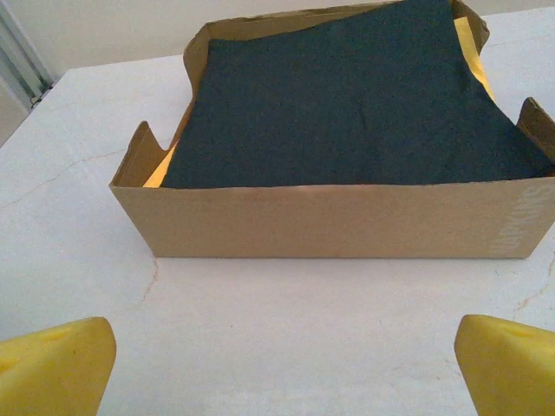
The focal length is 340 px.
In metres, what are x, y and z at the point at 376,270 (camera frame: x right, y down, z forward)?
(0.051, 0.033, 0.177)

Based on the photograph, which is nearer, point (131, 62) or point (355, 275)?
point (355, 275)

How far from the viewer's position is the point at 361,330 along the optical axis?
15.8 cm

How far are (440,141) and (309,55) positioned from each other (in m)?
0.132

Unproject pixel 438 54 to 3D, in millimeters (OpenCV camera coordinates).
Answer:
(112, -108, 237)

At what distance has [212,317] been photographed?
0.564 feet

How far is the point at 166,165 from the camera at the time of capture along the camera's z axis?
20.5 centimetres

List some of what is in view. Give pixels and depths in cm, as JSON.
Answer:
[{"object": "napkin box", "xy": [347, 208], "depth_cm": 15.1}]

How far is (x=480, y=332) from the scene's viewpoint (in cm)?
8.3

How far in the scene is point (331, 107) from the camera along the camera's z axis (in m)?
0.219

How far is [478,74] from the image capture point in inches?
8.95

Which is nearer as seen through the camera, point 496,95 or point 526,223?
point 526,223

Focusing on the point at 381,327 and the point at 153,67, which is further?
the point at 153,67

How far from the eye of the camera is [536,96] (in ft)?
0.855

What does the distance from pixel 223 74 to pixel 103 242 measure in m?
0.151

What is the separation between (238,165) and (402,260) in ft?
0.337

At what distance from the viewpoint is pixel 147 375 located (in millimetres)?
157

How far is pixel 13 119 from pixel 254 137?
36.7 cm
